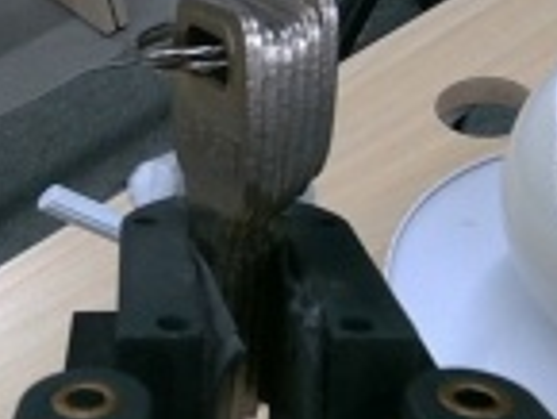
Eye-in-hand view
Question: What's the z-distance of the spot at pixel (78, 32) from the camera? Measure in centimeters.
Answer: Roughly 166.2 cm from the viewpoint.

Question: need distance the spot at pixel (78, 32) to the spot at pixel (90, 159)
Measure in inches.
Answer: 16.0 in or so.

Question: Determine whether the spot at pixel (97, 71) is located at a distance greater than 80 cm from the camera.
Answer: Yes

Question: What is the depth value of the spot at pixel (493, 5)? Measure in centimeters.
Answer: Approximately 51.1 cm.

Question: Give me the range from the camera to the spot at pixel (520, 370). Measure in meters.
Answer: About 0.317 m from the camera.

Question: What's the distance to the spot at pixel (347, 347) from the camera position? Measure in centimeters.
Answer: The depth is 8.1 cm.

